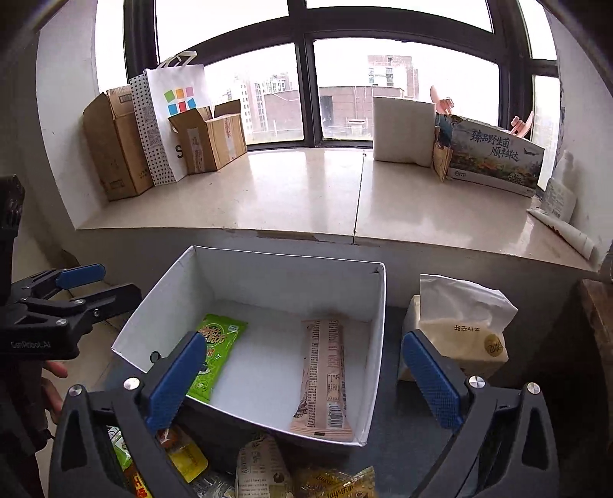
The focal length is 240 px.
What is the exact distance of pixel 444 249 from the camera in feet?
0.906

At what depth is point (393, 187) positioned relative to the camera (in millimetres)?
428

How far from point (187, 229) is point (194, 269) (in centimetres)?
8.0

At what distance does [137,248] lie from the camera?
463 mm

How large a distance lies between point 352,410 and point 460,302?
18.1 centimetres

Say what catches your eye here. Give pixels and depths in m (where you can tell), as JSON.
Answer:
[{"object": "pale printed packet", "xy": [263, 471]}, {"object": "tissue pack", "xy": [458, 333], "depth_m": 0.222}]

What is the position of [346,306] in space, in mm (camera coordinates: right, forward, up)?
(63, 328, -58)

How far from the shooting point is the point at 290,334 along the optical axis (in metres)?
0.346

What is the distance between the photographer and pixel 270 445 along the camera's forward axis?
0.178 metres

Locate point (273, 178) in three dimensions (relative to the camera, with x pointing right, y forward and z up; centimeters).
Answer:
(-6.6, 51.8, 20.1)

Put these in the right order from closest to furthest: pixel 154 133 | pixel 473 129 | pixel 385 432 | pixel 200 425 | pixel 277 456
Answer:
pixel 277 456, pixel 385 432, pixel 200 425, pixel 473 129, pixel 154 133

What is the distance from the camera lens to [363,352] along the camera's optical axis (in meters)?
0.308

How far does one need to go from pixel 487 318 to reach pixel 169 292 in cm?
42.0

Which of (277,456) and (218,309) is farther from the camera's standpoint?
(218,309)

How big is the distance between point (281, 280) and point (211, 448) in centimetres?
25.5

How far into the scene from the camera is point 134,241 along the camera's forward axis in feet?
1.477

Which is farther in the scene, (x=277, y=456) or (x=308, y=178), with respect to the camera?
(x=308, y=178)

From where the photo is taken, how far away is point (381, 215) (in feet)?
1.130
